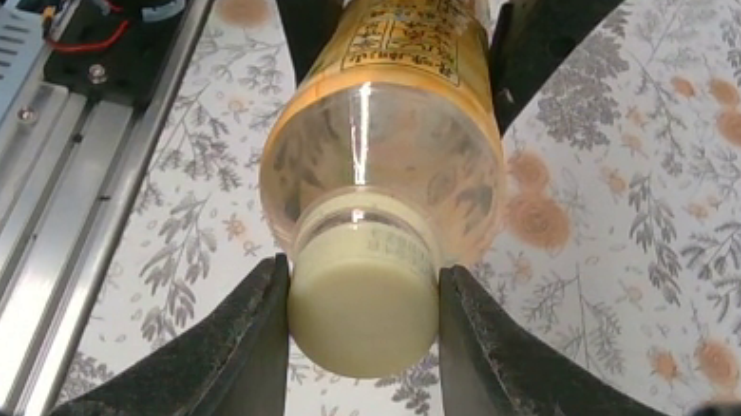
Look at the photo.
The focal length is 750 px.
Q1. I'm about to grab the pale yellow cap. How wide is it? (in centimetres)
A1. 2.7

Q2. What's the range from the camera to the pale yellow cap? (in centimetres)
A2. 13.5

